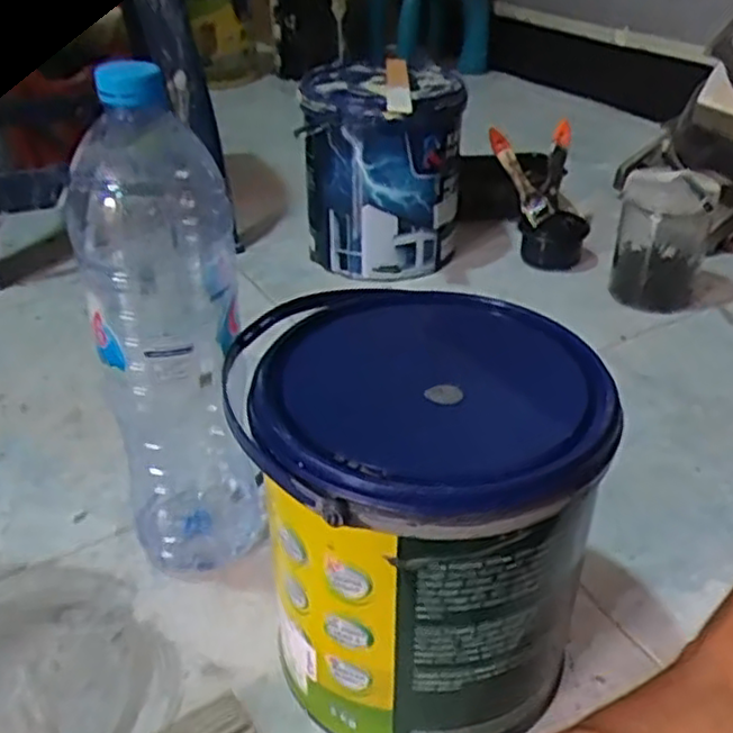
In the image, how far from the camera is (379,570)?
0.35 m

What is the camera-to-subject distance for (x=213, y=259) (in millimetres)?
474

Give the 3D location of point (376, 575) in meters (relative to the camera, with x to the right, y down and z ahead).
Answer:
(0.004, 0.093, 0.355)

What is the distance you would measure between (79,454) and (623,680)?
438 mm

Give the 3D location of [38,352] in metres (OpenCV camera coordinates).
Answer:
(-0.313, -0.013, 0.759)

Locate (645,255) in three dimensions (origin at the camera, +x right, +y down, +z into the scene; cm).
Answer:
(29.7, -11.8, 84.1)

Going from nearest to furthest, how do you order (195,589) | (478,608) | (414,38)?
(478,608) → (195,589) → (414,38)

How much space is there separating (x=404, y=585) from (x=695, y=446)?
39.0cm

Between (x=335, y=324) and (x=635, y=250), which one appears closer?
(x=335, y=324)

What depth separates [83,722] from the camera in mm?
452

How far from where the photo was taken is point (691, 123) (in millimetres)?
931

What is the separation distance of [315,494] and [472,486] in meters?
0.07

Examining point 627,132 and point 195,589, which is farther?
point 627,132

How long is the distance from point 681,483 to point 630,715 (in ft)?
1.16

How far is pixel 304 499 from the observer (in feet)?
1.12

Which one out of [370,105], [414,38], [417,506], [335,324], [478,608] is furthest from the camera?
[414,38]

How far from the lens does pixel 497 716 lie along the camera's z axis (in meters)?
0.43

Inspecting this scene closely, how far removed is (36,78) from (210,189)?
71.6 cm

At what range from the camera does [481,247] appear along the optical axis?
3.157 ft

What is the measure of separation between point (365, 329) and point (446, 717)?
8.20 inches

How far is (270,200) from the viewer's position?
1054mm

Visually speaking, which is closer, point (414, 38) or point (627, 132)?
point (627, 132)

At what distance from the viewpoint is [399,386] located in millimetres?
393
